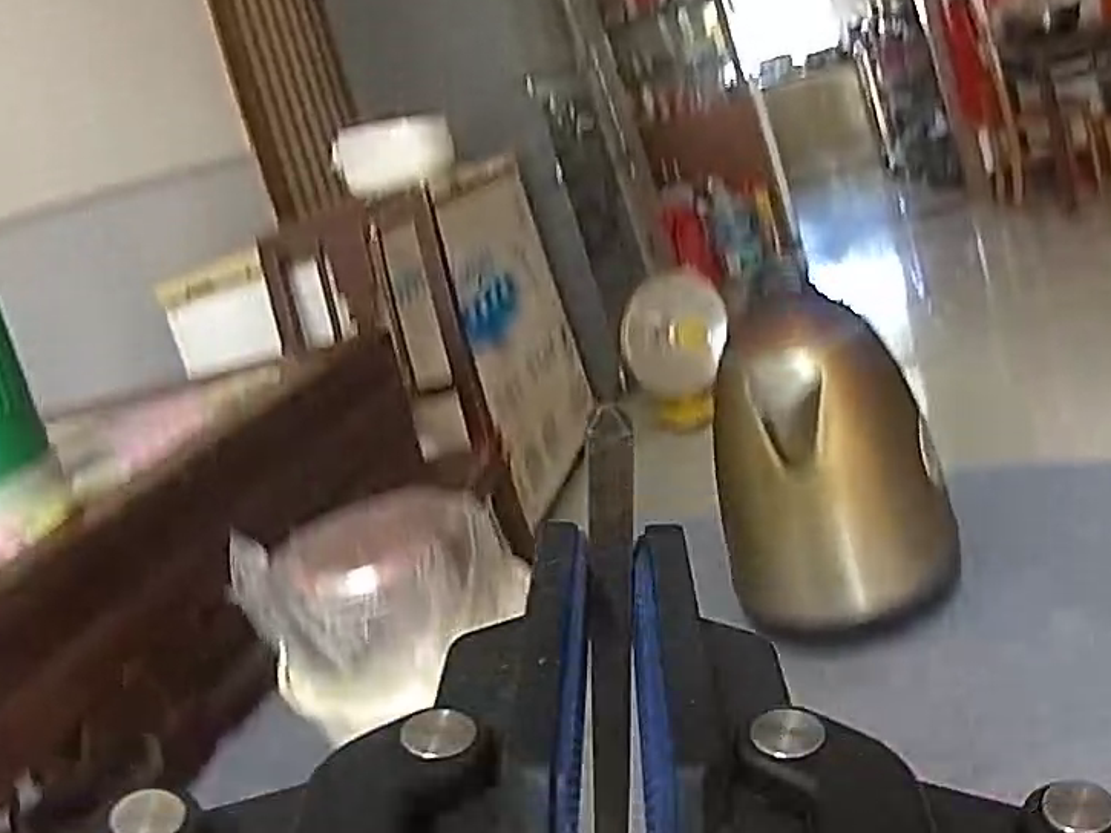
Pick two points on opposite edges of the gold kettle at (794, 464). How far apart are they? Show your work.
True size ≈ 13.7 cm
Edge pixels: (718, 480), (928, 438)
Apparent size = √((928 − 718)² + (480 − 438)²) = 214 px
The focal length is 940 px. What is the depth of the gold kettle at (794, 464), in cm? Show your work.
Distance from the camera = focal length × true size ÷ apparent size = 940 × 13.7 ÷ 214 = 60.2 cm
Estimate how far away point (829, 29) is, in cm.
463.0
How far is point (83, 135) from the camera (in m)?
1.93
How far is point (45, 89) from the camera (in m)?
1.82
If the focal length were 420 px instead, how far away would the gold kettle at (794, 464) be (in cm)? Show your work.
Distance from the camera = focal length × true size ÷ apparent size = 420 × 13.7 ÷ 214 = 26.9 cm
